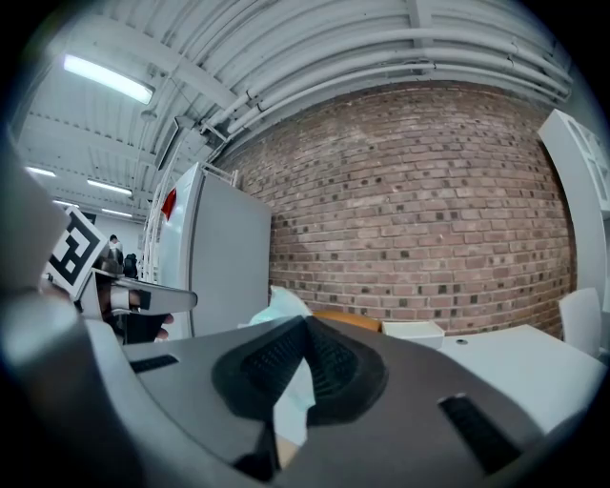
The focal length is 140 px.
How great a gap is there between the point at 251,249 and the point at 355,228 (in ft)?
1.97

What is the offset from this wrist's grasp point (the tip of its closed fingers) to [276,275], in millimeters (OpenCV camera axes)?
(-202, 161, 858)

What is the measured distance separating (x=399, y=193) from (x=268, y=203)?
2.982 ft

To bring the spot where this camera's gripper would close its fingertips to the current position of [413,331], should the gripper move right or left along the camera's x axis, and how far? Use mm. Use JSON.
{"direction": "right", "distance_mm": 448}

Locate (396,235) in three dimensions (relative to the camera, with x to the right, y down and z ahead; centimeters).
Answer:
(44.9, -4.5, 65.4)

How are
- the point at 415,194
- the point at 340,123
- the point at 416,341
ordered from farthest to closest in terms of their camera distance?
the point at 340,123
the point at 415,194
the point at 416,341

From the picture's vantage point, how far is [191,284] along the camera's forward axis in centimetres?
47.4

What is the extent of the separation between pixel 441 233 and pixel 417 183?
0.29m

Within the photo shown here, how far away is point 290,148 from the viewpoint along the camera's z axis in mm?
1078

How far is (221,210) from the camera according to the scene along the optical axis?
24.39 inches

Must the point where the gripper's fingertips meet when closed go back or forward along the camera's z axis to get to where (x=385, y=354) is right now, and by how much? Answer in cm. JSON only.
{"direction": "back", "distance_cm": 5.4}

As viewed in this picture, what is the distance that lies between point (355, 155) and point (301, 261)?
0.76 metres

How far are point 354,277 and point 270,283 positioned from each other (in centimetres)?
57.8

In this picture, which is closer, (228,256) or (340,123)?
(228,256)

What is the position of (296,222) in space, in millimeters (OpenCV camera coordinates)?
(-69, -148, 941)

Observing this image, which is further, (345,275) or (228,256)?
(345,275)

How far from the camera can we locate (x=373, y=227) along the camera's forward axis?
715 mm

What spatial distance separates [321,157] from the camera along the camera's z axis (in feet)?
3.02

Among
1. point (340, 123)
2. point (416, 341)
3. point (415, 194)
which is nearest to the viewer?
point (416, 341)

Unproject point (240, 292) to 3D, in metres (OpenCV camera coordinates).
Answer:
(-0.354, 0.251, 0.705)

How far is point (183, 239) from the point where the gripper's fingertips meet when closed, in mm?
591

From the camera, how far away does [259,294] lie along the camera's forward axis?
2.743 feet

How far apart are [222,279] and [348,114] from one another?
1.40 meters

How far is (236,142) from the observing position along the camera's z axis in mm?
1571

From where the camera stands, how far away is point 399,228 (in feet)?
2.13

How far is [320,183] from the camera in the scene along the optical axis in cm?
89.6

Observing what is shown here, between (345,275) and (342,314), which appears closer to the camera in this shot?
(342,314)
